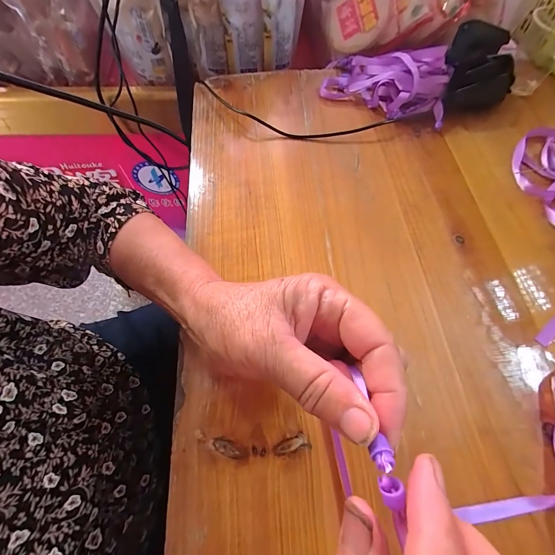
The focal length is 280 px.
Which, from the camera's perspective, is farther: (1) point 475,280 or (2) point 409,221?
(2) point 409,221

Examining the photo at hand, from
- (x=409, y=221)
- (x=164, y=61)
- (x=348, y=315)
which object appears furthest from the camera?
(x=164, y=61)

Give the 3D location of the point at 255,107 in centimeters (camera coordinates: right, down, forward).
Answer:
(-2.8, -22.3, 37.1)

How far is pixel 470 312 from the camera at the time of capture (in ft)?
0.81

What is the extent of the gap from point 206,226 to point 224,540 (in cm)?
25.2

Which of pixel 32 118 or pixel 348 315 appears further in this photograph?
pixel 32 118

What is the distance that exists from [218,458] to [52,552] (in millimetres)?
150

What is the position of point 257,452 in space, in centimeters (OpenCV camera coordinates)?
(-1.5, 12.7, 20.4)

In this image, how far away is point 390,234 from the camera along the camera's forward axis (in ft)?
0.92

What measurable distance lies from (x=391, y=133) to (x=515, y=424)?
317 mm

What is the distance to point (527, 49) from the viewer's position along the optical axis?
1.325 feet

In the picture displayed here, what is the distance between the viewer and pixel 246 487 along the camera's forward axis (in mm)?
196

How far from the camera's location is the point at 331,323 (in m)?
0.14

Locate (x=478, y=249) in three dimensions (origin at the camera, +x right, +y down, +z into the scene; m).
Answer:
(0.195, -0.027, 0.275)

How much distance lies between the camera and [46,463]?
0.23 metres

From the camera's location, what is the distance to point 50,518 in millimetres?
222

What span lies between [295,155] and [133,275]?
223 mm

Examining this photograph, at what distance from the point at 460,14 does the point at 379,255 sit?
15.08 inches

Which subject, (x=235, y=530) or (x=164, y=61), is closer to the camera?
(x=235, y=530)

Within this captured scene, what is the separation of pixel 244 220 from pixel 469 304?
0.22 metres

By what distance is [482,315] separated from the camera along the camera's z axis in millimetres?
245

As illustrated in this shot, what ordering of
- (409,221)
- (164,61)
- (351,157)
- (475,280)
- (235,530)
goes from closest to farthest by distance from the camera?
(235,530) < (475,280) < (409,221) < (351,157) < (164,61)

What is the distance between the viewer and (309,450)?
204mm
